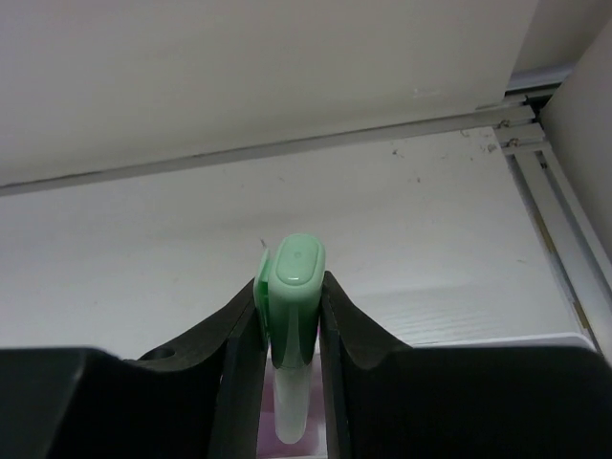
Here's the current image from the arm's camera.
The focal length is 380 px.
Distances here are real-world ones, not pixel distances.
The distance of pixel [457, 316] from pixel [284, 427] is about 212 millimetres.
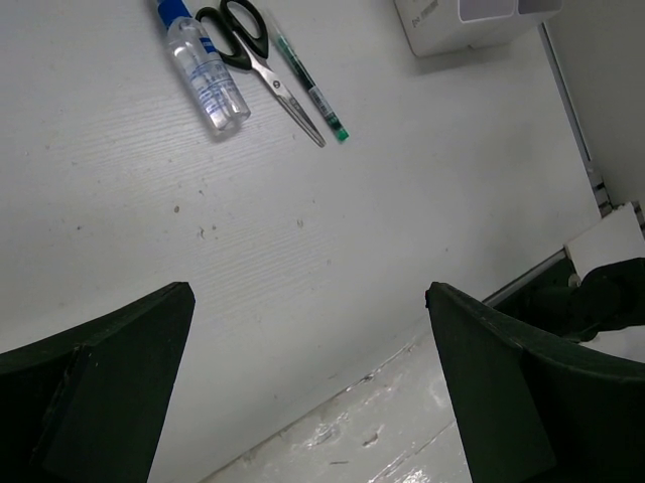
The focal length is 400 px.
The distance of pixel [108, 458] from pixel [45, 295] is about 231 millimetres.
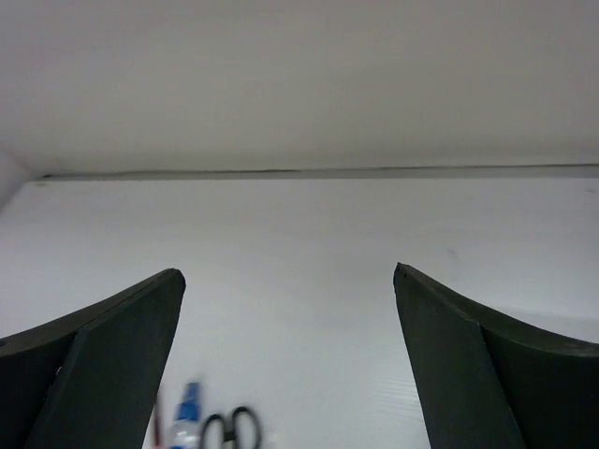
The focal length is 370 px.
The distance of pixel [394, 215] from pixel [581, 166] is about 236 millimetres.
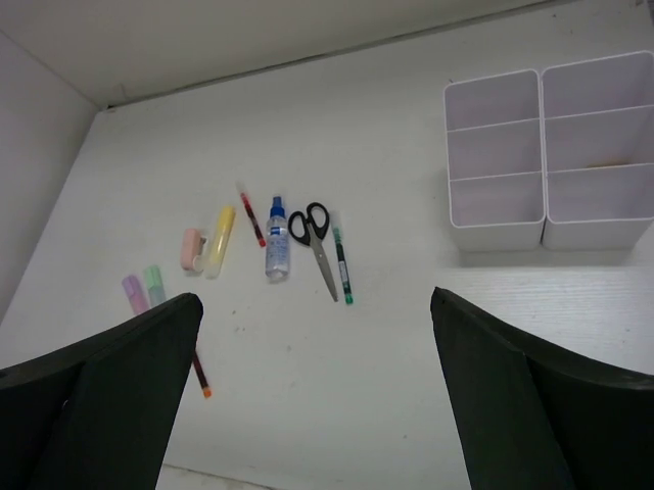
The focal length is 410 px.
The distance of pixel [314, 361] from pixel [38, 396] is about 457 millimetres.
